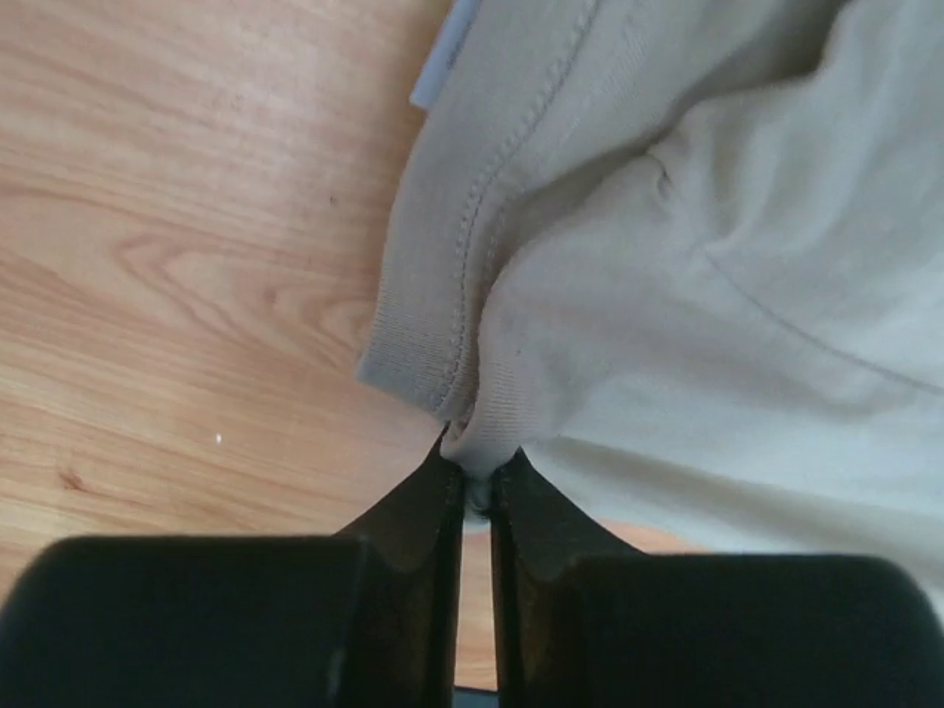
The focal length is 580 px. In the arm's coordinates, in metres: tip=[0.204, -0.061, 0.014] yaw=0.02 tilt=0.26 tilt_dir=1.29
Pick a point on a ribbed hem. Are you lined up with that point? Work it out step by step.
Ribbed hem: pixel (443, 387)
Spot straight below the gripper: (476, 426)
Gap right in the picture: about -0.008 m
Gap up in the picture: about 0.019 m
Picture right, in the arm's axes = (cos(yaw), sin(yaw)) = (cos(0.02), sin(0.02)) = (1.000, 0.020)
Picture up, in the arm's axes = (-sin(yaw), cos(yaw)) = (-0.020, 1.000)
Move = gap right * picture right + gap up * picture up = -0.008 * (1.000, 0.020) + 0.019 * (-0.020, 1.000) = (-0.008, 0.019) m
New position = tip + move = (0.204, -0.061) + (-0.008, 0.019) = (0.196, -0.042) m
Distance to move = sqrt((-0.008)^2 + 0.019^2) = 0.021 m
Lined up (within 0.02 m)? 0.021 >= 0.02, so no
